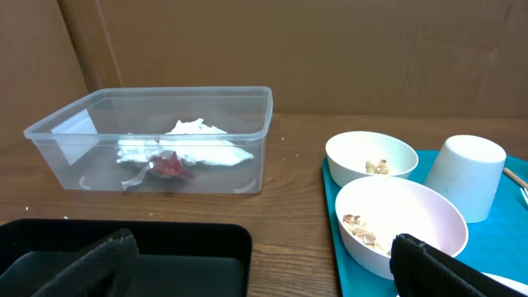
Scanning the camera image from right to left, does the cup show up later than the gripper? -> No
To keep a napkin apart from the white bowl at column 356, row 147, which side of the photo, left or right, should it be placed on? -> Left
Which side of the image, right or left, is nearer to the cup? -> Right
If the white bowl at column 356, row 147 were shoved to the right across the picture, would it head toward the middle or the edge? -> The edge
